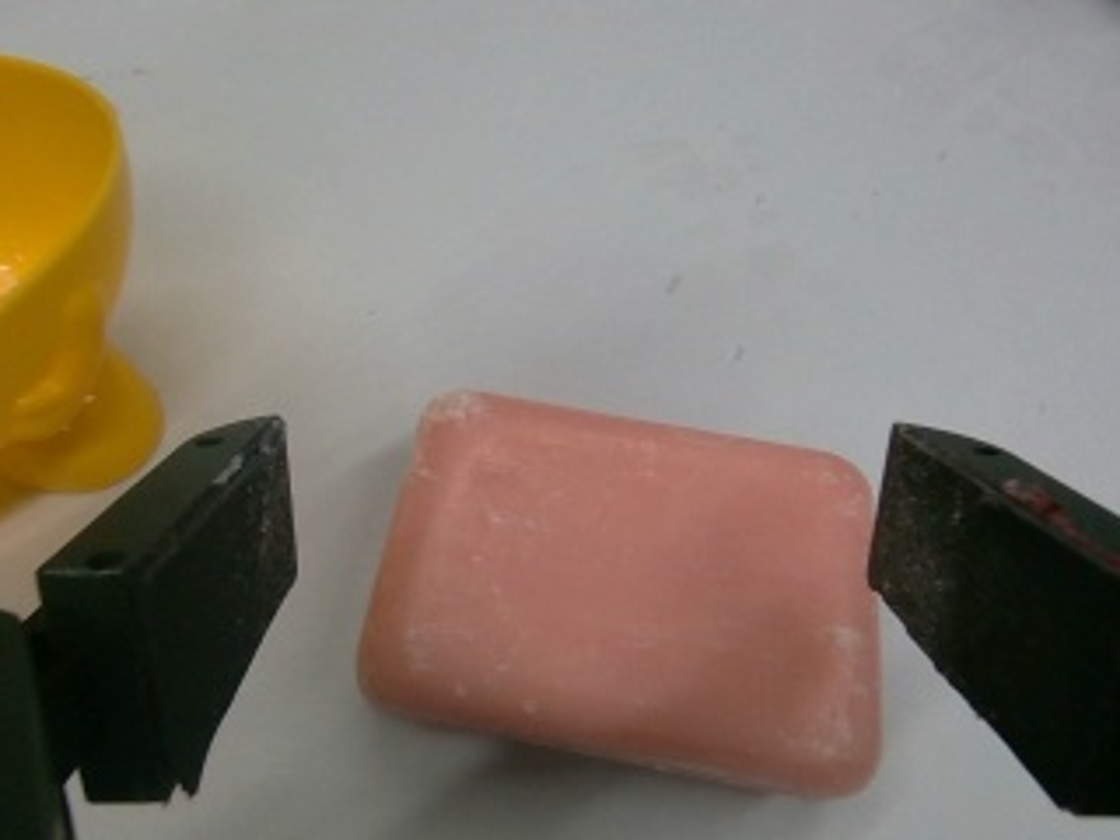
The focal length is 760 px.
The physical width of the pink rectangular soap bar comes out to 5.1cm.
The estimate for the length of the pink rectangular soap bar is 7.4cm.
